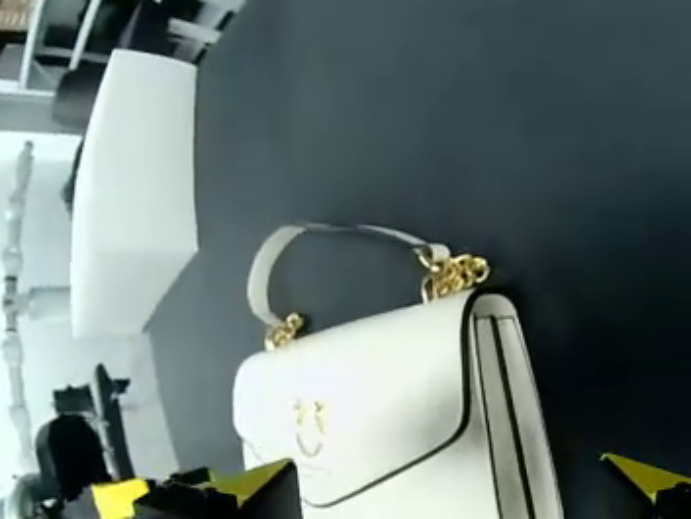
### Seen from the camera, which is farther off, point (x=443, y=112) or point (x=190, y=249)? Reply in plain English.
Of the two, point (x=443, y=112) and point (x=190, y=249), the farther is point (x=190, y=249).

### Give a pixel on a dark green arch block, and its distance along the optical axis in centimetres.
I don't see a dark green arch block.

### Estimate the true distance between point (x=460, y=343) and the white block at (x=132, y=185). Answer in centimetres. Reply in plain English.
The distance separating point (x=460, y=343) and the white block at (x=132, y=185) is roughly 45.4 cm.

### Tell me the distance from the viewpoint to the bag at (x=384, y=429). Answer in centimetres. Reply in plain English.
By my estimate, the bag at (x=384, y=429) is 16.1 cm from the camera.

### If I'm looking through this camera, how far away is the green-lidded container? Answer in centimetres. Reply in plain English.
I don't see the green-lidded container anywhere in the frame.

